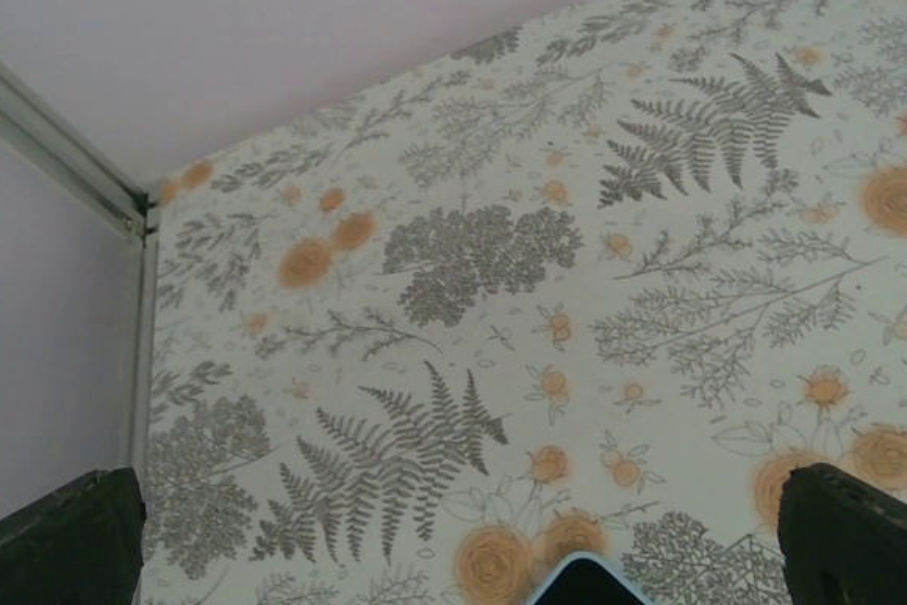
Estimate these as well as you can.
Give the vertical distance between the gripper's pointing direction and the light blue case at 577,557 in the hand-mounted camera view.
18 centimetres down
Give the vertical distance between the gripper's pointing direction and the phone at 587,601 in the hand-mounted camera view.
19 centimetres down
In this picture, the phone at 587,601 is left of the gripper or right?
right
How much lateral travel brings the tool tip in line with the light blue case at 577,557?
6 centimetres to the right
Distance from the jaw tips to the light blue case at 577,557 along the approach axis?
15 centimetres
